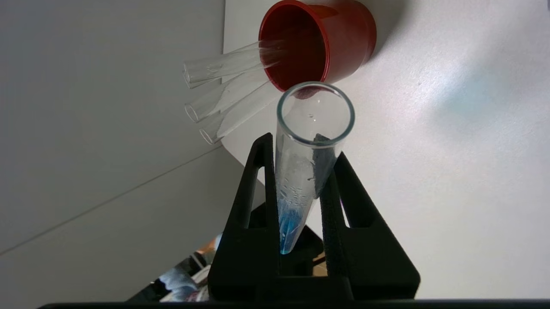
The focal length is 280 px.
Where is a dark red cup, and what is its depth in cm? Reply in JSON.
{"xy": [323, 29], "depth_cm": 20.7}
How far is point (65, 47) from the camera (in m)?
0.305
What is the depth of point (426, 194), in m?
0.303
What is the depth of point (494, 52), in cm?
21.2
